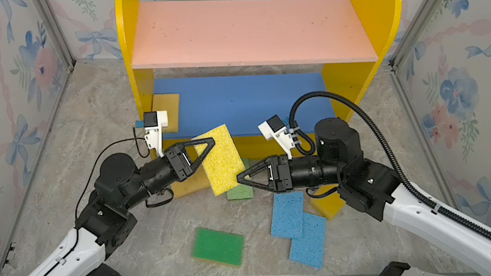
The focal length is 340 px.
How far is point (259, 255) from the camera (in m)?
0.82
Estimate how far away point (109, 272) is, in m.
0.68
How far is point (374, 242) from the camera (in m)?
0.84
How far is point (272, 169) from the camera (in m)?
0.62
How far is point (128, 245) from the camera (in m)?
0.84
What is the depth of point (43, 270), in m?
0.49
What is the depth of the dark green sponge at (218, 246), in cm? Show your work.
Opposite edges: (194, 241), (243, 251)
Physical size ≈ 11.8 cm
Apparent size = √((243 - 194)² + (251 - 241)²) = 50 px
Distance = focal length · physical size / apparent size = 340 · 11.8 / 50 = 80.2 cm
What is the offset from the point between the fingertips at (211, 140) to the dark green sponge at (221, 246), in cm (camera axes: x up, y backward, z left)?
-27.2, -13.4, -2.2
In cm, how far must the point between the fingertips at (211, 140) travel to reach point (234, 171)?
7.6
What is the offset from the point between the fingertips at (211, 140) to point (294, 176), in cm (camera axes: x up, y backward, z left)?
-5.6, 6.5, -15.0
